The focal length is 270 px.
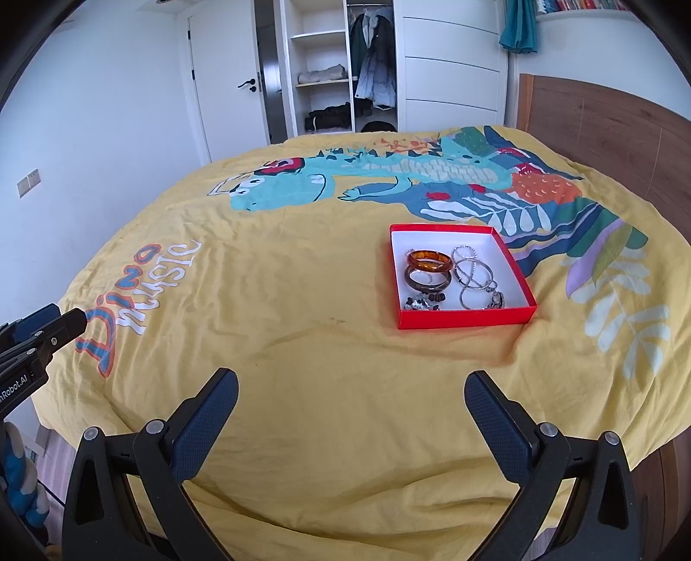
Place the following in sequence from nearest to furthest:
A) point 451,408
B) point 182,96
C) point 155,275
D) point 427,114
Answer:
point 451,408, point 155,275, point 427,114, point 182,96

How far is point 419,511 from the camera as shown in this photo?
18.3 centimetres

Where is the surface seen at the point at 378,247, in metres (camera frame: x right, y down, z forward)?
(0.048, -0.084, 0.476)

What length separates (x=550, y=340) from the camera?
29.6cm

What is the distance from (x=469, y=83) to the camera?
1.16m

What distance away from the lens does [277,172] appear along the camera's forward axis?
2.776 ft

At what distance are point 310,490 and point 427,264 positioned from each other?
348 millimetres

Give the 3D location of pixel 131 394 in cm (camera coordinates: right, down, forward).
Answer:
(-31.7, 14.4, 26.8)

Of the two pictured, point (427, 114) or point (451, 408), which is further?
point (427, 114)

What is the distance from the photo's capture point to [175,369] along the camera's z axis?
30.3cm

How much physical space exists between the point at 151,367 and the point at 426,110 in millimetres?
1797

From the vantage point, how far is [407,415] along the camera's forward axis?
25.8 cm

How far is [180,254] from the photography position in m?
0.52

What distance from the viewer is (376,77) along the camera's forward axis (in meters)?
1.24

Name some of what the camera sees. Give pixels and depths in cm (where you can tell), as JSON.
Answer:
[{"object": "darker brown bangle", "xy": [428, 281]}, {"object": "shallow red box", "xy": [462, 319], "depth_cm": 32.9}, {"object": "yellow bedspread", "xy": [302, 345], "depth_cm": 33.3}, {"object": "amber bangle", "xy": [430, 260]}]

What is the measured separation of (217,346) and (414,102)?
1691 mm

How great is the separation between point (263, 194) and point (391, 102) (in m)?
1.21

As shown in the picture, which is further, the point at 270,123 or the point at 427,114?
the point at 270,123
